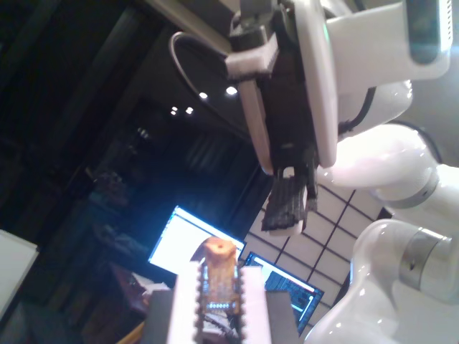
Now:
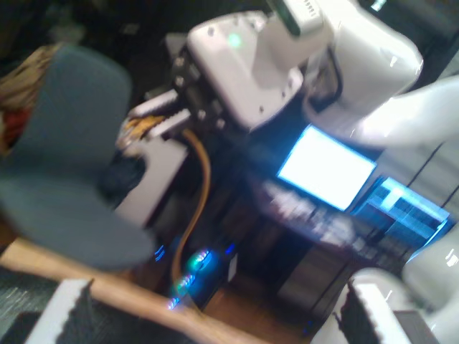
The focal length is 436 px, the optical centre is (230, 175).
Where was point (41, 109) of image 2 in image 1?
out of view
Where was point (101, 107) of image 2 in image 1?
out of view
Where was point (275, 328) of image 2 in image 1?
out of view
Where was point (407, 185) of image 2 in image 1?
[276, 260]
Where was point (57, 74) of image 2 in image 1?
out of view
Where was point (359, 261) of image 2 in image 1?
out of view
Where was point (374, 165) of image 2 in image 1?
[244, 242]
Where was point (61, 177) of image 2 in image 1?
out of view
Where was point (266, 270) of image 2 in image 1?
out of view
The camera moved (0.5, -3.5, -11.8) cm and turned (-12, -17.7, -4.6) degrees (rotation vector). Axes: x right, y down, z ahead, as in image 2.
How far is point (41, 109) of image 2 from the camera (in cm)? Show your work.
Same point in image 1: out of view, so can't triangulate
Depth ≈ 125.2 cm
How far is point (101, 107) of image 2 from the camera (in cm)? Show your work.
Same point in image 1: out of view, so can't triangulate
Depth ≈ 142.9 cm
